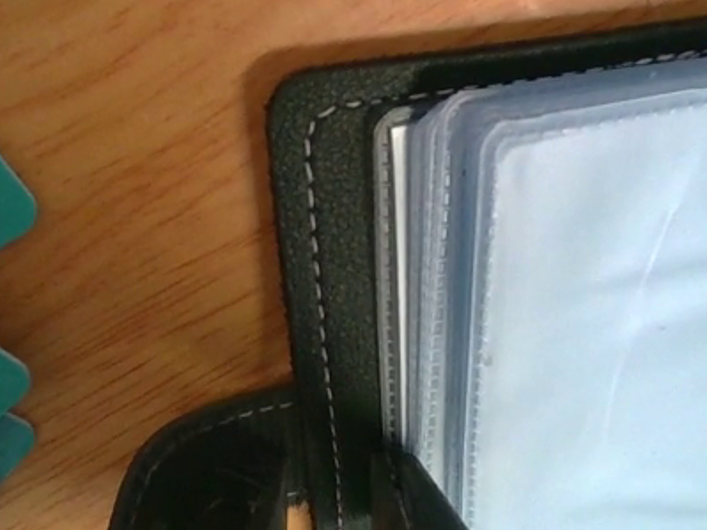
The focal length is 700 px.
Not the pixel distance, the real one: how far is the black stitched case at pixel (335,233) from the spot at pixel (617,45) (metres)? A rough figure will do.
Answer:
Approx. 0.04 metres.
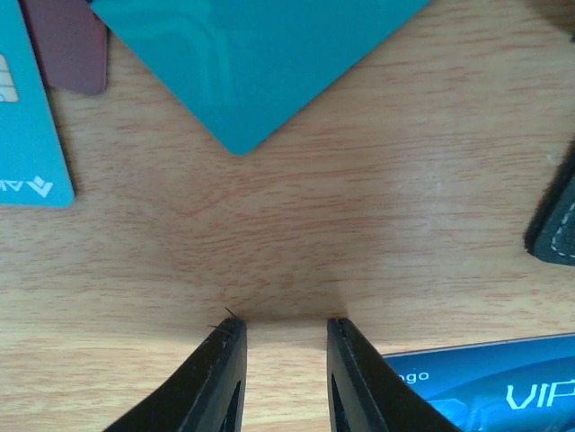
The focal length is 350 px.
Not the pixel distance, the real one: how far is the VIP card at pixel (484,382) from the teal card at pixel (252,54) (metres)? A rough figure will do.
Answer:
Approx. 0.11 metres.
